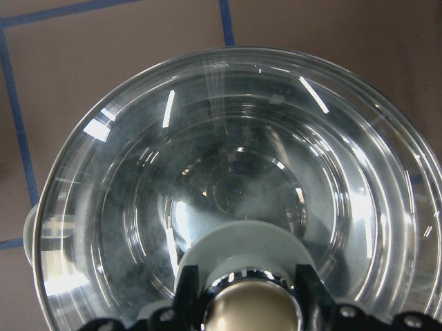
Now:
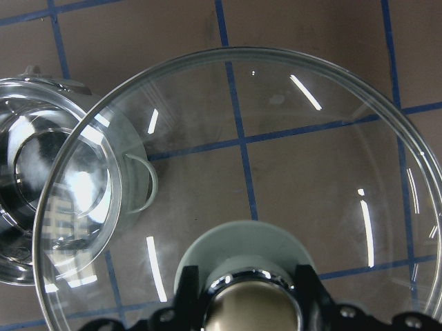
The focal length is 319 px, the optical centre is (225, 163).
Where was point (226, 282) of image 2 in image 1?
moved
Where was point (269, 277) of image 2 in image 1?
moved
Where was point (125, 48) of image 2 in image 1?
[322, 33]
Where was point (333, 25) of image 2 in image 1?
out of view
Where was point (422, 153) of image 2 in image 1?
moved
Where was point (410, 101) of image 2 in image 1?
out of view
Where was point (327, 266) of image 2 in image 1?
out of view
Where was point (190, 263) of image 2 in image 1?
moved
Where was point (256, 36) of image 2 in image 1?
out of view
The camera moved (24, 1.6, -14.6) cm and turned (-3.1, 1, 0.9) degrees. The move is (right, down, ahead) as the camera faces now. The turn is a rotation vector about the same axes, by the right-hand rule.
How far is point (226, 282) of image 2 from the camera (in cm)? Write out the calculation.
In image 1: it moved, so can't triangulate
Depth by eye ≈ 13.1 cm
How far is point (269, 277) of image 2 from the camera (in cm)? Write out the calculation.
In image 1: it moved, so can't triangulate
Depth by eye ≈ 13.2 cm
